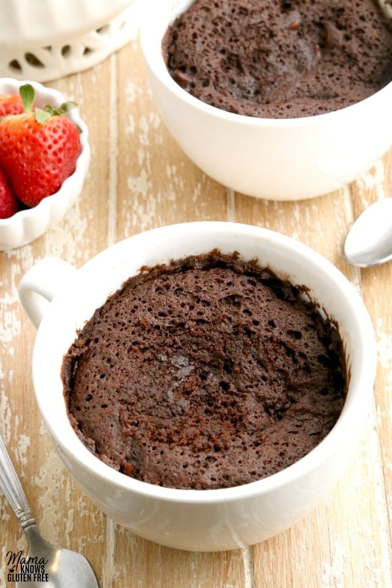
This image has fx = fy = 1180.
**Find the distance between the chocolate mug cake at x=205, y=375 and the camera.
[a] 0.411 metres
[b] 0.118 metres
[c] 0.220 metres**
[a]

**Depth estimate for the mug handle at x=42, y=286, please.
[a] 0.211 metres
[b] 1.629 metres
[c] 0.824 metres
[d] 0.417 metres**
[d]

**Tell me the distance between the camera and pixel x=250, y=133.
[a] 0.465 metres
[b] 0.233 metres**
[a]

**Nearer to camera: the white ceramic mug at x=215, y=507, or pixel x=221, y=296?
[a] pixel x=221, y=296
[b] the white ceramic mug at x=215, y=507**
[b]

**Find the distance between pixel x=57, y=241 and the camera.
[a] 0.256 metres
[b] 0.128 metres
[c] 1.036 metres
[d] 0.515 metres**
[d]

